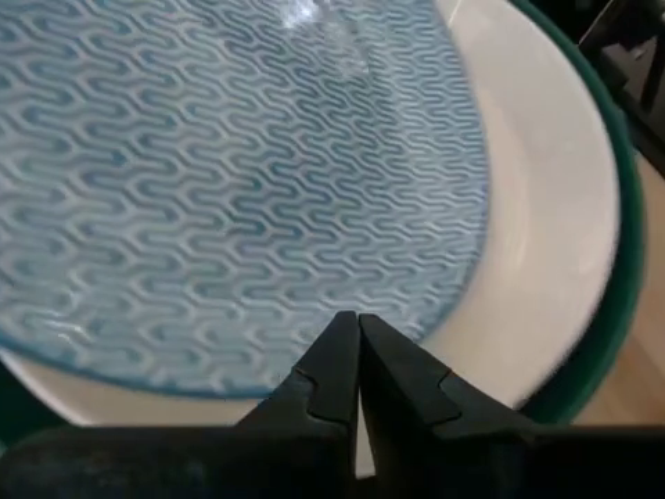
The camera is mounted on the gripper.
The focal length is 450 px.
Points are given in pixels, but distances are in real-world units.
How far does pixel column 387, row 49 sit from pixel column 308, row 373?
about 14.1 centimeters
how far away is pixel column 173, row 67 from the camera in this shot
about 12.8 centimeters
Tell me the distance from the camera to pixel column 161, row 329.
about 10.9 centimeters
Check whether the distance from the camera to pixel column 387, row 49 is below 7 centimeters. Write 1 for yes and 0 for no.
0
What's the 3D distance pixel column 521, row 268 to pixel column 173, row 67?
about 12.6 centimeters
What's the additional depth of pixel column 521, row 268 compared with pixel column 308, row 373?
about 8.0 centimeters
